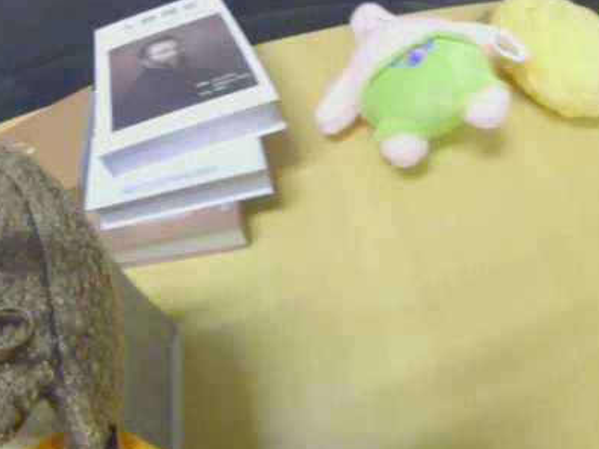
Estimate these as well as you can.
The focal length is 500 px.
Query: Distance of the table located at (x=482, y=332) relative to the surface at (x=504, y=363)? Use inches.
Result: 1.4 inches
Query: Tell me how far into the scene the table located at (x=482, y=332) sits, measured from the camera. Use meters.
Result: 0.390 meters
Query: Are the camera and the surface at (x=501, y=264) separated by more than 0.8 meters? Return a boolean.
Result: false
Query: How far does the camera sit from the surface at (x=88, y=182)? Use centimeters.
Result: 43.8 centimeters
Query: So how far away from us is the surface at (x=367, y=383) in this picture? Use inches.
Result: 14.9 inches
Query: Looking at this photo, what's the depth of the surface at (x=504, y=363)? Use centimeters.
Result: 37.2 centimeters
